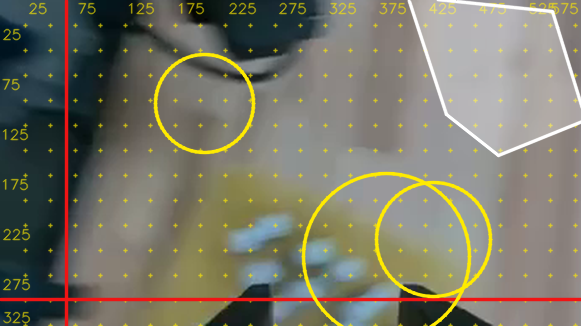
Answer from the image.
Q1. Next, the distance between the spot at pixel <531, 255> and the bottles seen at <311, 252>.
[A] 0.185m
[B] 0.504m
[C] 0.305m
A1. [A]

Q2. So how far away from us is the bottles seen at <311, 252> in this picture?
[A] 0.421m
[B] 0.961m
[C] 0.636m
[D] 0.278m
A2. [A]

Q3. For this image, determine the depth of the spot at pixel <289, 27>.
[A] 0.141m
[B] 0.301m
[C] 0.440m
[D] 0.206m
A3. [B]

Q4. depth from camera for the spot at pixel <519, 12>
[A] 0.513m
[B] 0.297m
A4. [A]

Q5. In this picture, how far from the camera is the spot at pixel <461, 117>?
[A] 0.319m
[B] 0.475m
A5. [B]

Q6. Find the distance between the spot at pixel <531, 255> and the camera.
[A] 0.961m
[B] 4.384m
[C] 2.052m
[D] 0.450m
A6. [D]

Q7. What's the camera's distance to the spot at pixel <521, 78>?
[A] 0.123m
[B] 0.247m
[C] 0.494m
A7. [C]

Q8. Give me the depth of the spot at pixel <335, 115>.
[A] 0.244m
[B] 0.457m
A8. [B]

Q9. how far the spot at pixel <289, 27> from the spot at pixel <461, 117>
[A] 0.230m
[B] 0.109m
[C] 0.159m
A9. [A]

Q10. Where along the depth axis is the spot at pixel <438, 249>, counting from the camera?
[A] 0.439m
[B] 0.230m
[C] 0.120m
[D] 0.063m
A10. [A]

